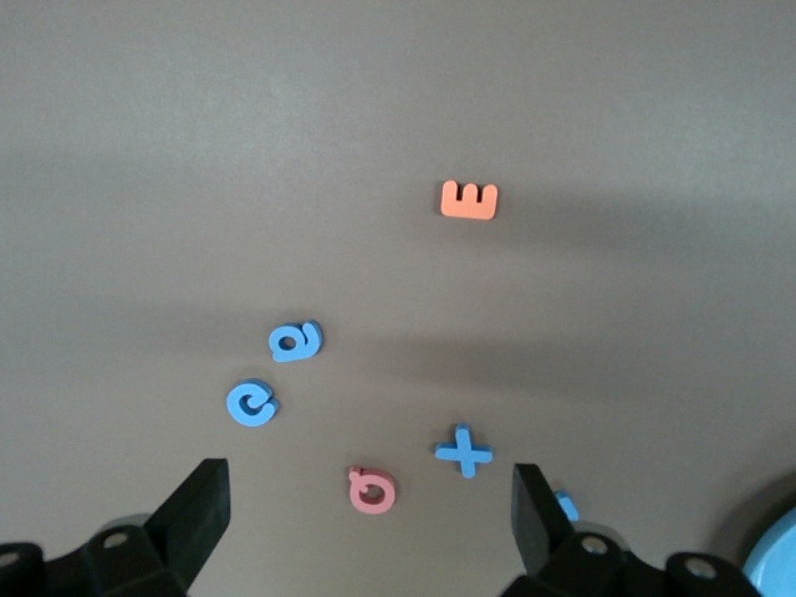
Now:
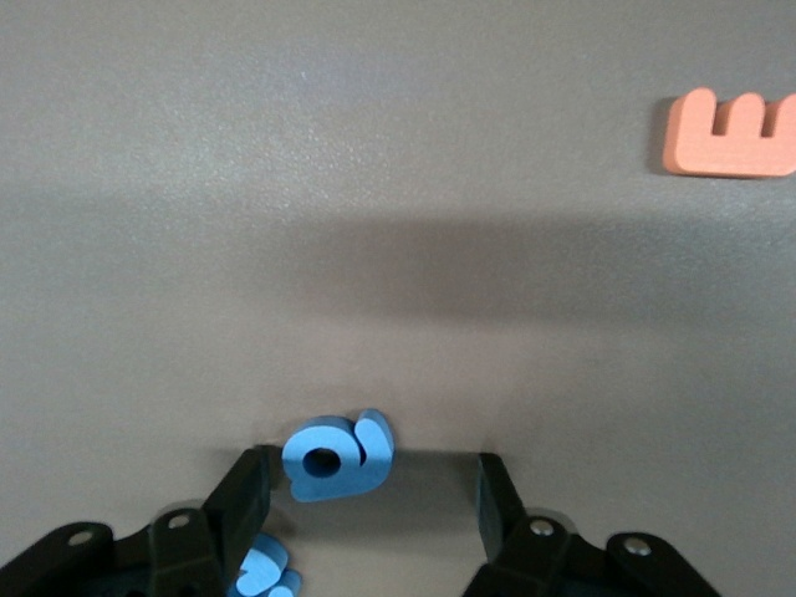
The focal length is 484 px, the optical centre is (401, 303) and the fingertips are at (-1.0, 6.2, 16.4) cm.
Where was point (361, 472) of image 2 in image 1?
[306, 348]
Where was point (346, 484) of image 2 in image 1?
[299, 353]
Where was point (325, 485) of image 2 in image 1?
[289, 354]
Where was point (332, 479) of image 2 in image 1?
[292, 351]
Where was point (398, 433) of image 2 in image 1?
[324, 332]
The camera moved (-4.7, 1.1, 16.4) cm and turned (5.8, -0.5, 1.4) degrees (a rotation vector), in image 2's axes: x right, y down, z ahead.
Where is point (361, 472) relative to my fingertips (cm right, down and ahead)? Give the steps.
Same point in image 1: (306, 348)
Lens distortion: small
Corrected for the turn = (306, 348) rotated by (-5.8, 0.5, -1.4) degrees = (311, 400)
Disparity in y = 400 − 472 = -72 px
Pixels from centre = 400 − 303 = 97 px
Depth = (focal length × move down − pixels from centre × move ahead) ÷ disparity = (484 × 1.1 − 97 × 16.4) ÷ (-72) = (532.4 − 1590.8) ÷ (-72) = -1058.4 ÷ (-72) = 14.7 cm
Right of the camera = (x − centre x) × depth ÷ focal length = (361 − 401) × 14.7 ÷ 484 = -1.2 cm
Down from the camera = (y − centre y) × depth ÷ focal length = (472 − 303) × 14.7 ÷ 484 = 5.1 cm
From the fingertips = (right, down, depth) − fingertips = (-1.2, 5.1, 14.7) − (-1.0, 6.2, 16.4) = (-0.2, -1.1, -1.7) cm
Would the fingertips close on that exact spot? maybe
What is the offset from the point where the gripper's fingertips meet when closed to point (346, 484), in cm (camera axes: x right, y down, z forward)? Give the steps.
Same point in image 1: (299, 353)
Lens distortion: small
Corrected for the turn = (299, 353) rotated by (-5.8, 0.5, -1.4) degrees = (304, 406)
Disparity in y = 406 − 484 = -78 px
Pixels from centre = 406 − 303 = 103 px
Depth = (focal length × move down − pixels from centre × move ahead) ÷ disparity = (484 × 1.1 − 103 × 16.4) ÷ (-78) = (532.4 − 1689.2) ÷ (-78) = -1156.8 ÷ (-78) = 14.8 cm
Right of the camera = (x − centre x) × depth ÷ focal length = (346 − 401) × 14.8 ÷ 484 = -1.7 cm
Down from the camera = (y − centre y) × depth ÷ focal length = (484 − 303) × 14.8 ÷ 484 = 5.5 cm
From the fingertips = (right, down, depth) − fingertips = (-1.7, 5.5, 14.8) − (-1.0, 6.2, 16.4) = (-0.7, -0.7, -1.6) cm
Would the fingertips close on that exact spot? yes
